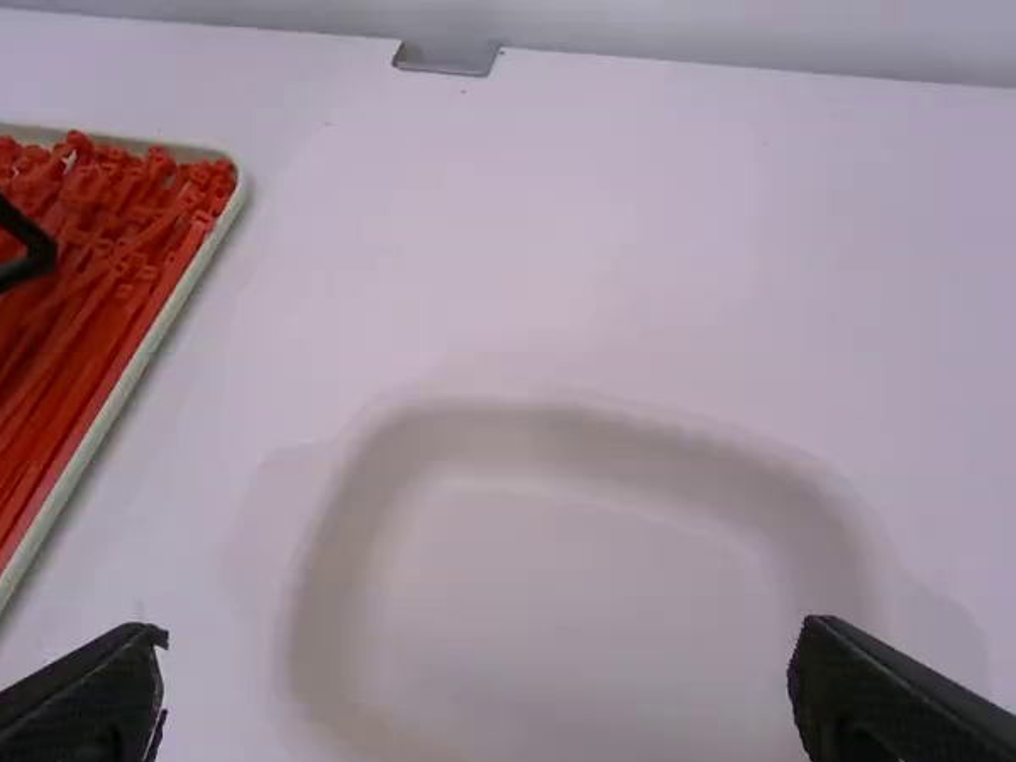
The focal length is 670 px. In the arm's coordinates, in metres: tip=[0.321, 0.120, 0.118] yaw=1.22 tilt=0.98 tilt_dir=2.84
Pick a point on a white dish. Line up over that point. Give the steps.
White dish: at (576, 574)
Where the gripper would land: (522, 739)
Error right in the image ≈ 0.022 m
Error up in the image ≈ 0.056 m
Image right, in the arm's axes = (cos(yaw), sin(yaw)) = (cos(1.22), sin(1.22)) = (0.344, 0.939)
Image up, in the arm's axes = (-sin(yaw), cos(yaw)) = (-0.939, 0.344)
Move = error right × image right + error up × image up = 0.022 × (0.344, 0.939) + 0.056 × (-0.939, 0.344) = (-0.045, 0.040) m
Target = tip + move = (0.321, 0.120) + (-0.045, 0.040) = (0.276, 0.160) m
Distance to move = √((-0.045)² + 0.040²) = 0.060 m
Lined up to begin with (within 0.02 m)? 0.060 ≥ 0.02, so no
